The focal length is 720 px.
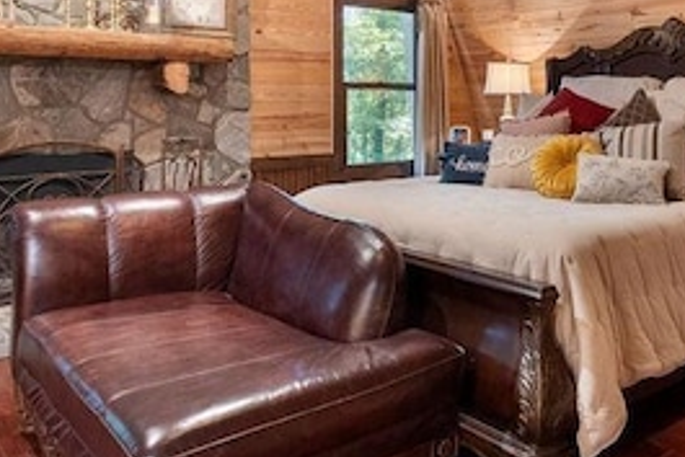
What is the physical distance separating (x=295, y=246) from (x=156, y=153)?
7.51ft

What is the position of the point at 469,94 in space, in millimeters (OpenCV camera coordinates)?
(995, -1050, 5558)

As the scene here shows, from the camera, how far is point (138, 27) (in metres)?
4.37

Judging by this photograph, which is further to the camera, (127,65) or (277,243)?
(127,65)

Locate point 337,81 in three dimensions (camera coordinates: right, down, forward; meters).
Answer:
(-0.02, -1.04, 5.14)

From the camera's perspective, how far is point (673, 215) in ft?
7.78

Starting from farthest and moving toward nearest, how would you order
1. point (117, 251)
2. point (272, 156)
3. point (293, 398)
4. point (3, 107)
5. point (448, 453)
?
point (272, 156), point (3, 107), point (117, 251), point (448, 453), point (293, 398)

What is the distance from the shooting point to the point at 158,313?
2617mm

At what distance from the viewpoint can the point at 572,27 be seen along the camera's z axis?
442cm

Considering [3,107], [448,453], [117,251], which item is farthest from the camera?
[3,107]

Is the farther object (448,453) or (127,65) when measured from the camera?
(127,65)

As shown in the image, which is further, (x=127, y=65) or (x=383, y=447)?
(x=127, y=65)

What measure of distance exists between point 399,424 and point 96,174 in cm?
281

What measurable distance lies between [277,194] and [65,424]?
971mm

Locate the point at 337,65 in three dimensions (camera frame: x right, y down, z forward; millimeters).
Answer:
(-21, -1147, 5120)

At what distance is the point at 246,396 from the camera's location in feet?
6.21

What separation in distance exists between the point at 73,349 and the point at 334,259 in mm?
731

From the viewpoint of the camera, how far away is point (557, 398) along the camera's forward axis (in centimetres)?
207

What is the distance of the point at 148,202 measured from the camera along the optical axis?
292cm

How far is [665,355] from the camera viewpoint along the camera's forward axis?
7.34 ft

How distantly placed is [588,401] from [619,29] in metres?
2.87

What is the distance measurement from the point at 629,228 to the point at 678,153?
86 centimetres

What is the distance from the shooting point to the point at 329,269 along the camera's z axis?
2363 mm
